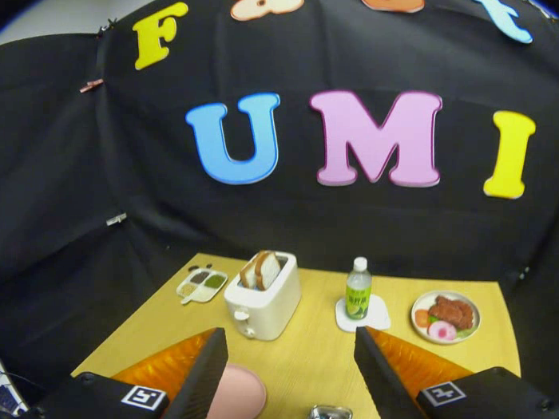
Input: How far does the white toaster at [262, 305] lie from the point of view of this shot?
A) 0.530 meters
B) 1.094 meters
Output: A
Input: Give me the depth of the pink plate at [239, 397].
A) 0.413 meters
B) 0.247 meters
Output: A
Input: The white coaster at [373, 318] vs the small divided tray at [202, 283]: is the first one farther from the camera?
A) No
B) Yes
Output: A
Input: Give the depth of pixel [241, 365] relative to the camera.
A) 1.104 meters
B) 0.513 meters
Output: B
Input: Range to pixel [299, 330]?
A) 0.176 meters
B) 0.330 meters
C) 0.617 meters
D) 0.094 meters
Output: C
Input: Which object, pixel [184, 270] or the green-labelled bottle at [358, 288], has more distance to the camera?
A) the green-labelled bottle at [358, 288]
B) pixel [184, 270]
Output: B
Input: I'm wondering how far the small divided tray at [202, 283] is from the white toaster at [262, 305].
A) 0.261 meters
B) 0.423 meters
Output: B
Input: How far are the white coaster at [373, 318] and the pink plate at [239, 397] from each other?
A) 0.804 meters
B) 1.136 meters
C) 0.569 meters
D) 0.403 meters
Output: D
